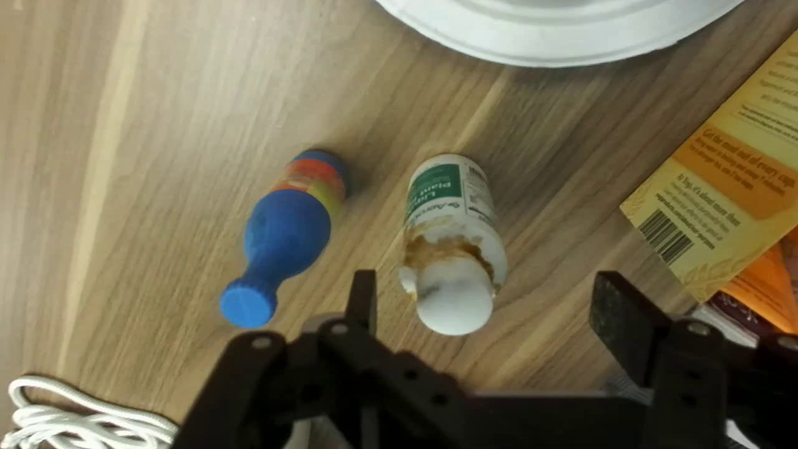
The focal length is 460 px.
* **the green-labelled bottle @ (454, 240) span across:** 3.9 cm
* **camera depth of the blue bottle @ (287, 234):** 17.0 cm
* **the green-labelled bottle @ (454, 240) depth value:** 16.6 cm
